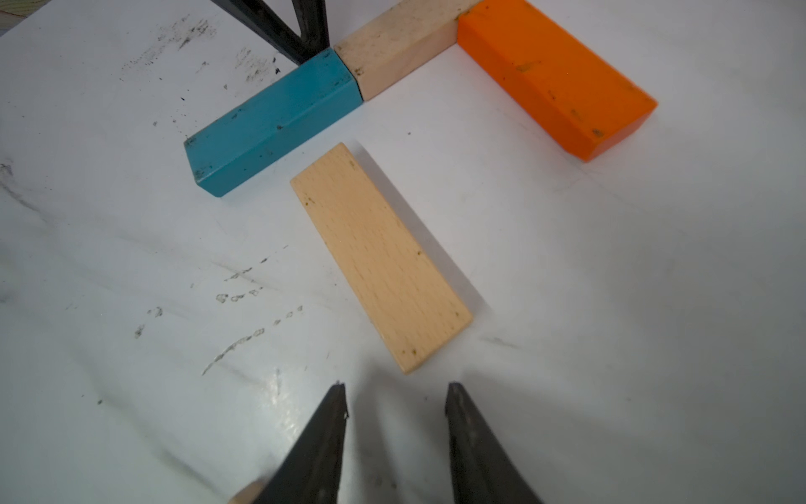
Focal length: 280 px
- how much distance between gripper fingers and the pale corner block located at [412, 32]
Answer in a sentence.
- The pale corner block located at [412, 32] is 15.3 centimetres away.
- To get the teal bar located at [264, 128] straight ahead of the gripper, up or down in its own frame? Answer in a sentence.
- In gripper coordinates, the vertical direction toward the teal bar located at [264, 128] is up.
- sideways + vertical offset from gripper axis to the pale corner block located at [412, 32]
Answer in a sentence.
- In the gripper's frame, pointing the fingers straight at the pale corner block located at [412, 32] calls for a shift of 0.8 centimetres right and 11.2 centimetres up.
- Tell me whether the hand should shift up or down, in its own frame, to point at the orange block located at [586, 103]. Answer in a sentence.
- To aim directly at the orange block located at [586, 103], the end effector must shift, in its own frame, up.
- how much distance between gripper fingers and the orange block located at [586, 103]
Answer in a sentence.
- The orange block located at [586, 103] is 12.7 centimetres away.
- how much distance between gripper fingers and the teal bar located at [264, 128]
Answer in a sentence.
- The teal bar located at [264, 128] is 12.5 centimetres away.
